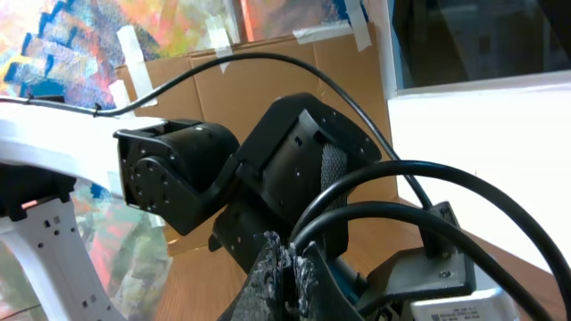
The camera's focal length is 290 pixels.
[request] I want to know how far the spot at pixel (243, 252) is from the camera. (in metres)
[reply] 0.189m.
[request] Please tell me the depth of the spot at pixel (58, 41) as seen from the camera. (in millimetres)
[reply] 797mm.
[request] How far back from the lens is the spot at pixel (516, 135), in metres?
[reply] 0.570m.
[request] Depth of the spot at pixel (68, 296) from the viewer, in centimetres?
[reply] 32.1cm.
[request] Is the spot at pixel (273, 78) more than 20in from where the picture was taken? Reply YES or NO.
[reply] YES.
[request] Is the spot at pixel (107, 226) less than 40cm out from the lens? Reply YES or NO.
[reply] NO.
